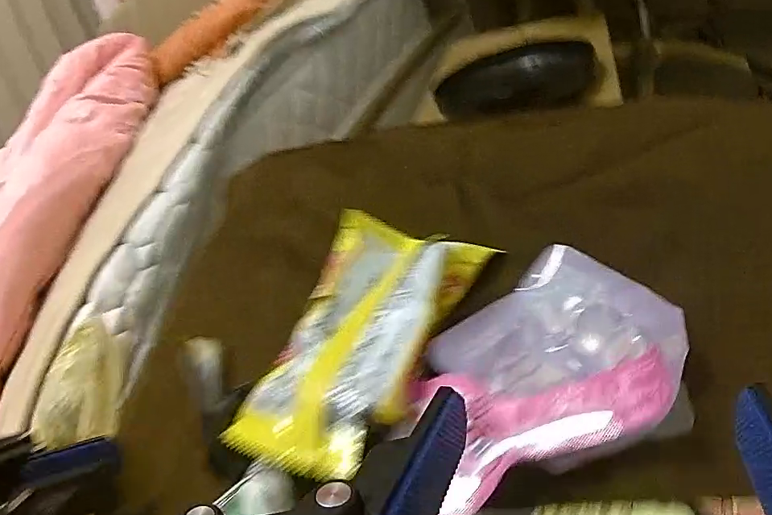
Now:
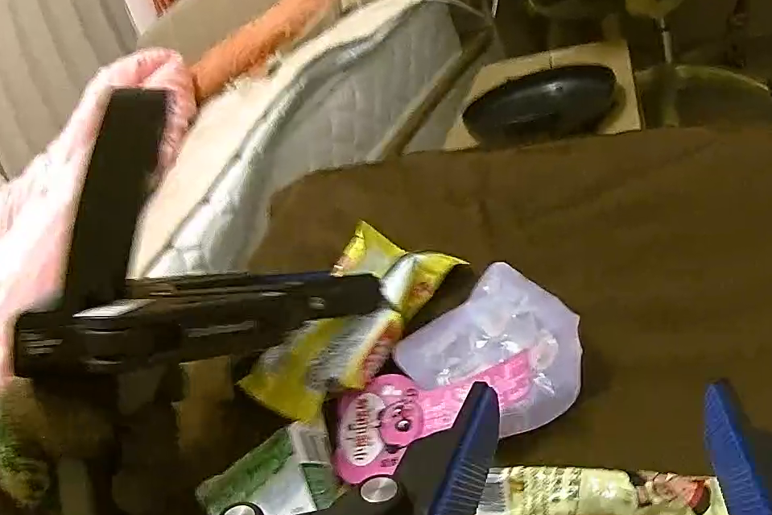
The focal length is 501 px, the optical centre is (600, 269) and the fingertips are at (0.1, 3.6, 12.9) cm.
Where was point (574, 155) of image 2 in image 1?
[564, 129]
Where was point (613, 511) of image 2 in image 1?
out of view
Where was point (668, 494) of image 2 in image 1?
out of view
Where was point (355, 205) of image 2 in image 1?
[322, 188]
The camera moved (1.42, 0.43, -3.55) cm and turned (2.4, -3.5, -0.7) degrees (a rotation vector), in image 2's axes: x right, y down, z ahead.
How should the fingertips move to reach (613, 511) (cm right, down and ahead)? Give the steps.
Match in image 1: out of view, so can't triangulate
Estimated depth ≈ 14.1 cm
Right of the camera ≈ 0.4 cm
Down from the camera ≈ 7.4 cm
From the fingertips = (right, down, depth) - fingertips = (0.4, 7.4, 14.1) - (0.1, 3.6, 12.9) = (0.3, 3.8, 1.2) cm
Is that point where the fingertips would close? no
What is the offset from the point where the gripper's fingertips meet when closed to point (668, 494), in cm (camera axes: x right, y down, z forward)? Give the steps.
Match in image 1: out of view, so can't triangulate
Estimated depth ≈ 14.3 cm
Right of the camera ≈ 2.1 cm
Down from the camera ≈ 6.9 cm
From the fingertips = (right, down, depth) - fingertips = (2.1, 6.9, 14.3) - (0.1, 3.6, 12.9) = (2.0, 3.3, 1.4) cm
Is that point where the fingertips would close? no
